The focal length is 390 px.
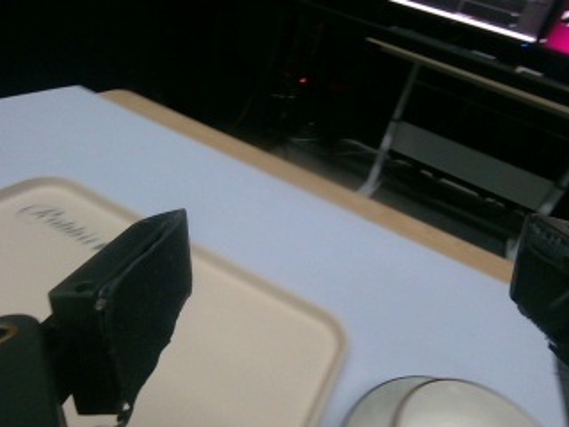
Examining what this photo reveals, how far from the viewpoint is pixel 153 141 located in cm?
59.0

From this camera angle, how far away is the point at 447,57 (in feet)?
3.656

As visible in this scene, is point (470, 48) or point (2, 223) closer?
point (2, 223)

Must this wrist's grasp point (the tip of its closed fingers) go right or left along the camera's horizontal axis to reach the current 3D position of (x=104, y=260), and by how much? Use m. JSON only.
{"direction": "left", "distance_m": 0.048}

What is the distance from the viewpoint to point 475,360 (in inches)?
14.64

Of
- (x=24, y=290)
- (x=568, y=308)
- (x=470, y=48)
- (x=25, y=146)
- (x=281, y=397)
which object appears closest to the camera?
(x=568, y=308)

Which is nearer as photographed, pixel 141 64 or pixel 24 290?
pixel 24 290

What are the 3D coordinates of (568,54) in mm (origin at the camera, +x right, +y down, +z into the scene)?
(1005, -565, 1289)

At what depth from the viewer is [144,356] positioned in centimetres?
7.3

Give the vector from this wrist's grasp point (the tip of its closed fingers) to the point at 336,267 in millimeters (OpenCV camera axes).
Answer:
(44, 56, 332)

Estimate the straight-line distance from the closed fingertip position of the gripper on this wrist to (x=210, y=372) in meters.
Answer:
0.237

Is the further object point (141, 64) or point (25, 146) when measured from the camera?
point (141, 64)

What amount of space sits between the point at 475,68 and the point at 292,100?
114.0 centimetres

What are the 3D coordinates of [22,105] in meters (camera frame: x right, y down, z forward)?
(-0.381, -0.157, 0.589)

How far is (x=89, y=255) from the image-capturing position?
1.239 feet

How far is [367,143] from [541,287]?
7.468 feet

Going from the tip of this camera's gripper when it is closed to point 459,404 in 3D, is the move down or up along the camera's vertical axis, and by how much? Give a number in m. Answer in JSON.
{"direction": "down", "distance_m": 0.121}

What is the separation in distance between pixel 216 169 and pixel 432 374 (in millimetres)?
382

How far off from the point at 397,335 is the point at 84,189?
371mm

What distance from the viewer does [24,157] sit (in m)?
0.487

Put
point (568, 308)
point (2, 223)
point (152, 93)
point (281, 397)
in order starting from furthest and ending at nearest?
point (152, 93)
point (2, 223)
point (281, 397)
point (568, 308)

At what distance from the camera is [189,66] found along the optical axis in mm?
1663

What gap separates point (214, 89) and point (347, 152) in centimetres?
91.9

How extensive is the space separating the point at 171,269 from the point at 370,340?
322mm

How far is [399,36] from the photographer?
3.772 ft

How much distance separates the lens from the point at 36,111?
58.6 centimetres

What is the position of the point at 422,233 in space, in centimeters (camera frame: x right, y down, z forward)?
(21.1, 3.1, 57.8)
